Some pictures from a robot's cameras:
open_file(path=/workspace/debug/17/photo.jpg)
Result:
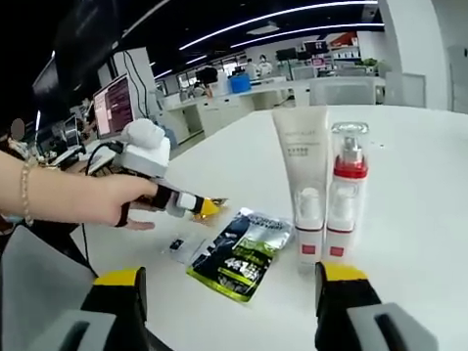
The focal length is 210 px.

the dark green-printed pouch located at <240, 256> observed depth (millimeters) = 277
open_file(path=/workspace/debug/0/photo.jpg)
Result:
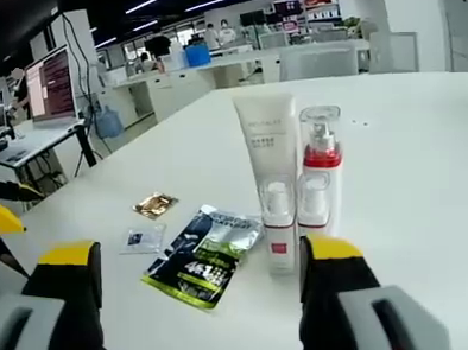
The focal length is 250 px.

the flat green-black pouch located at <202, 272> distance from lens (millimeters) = 285
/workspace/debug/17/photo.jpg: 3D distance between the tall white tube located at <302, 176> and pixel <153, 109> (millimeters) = 4063
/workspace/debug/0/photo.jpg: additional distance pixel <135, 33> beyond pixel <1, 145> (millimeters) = 3946
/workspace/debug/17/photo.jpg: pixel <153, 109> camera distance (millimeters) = 3696
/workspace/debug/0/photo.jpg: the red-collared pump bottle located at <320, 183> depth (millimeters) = 204
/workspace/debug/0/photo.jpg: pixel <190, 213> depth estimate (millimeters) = 401
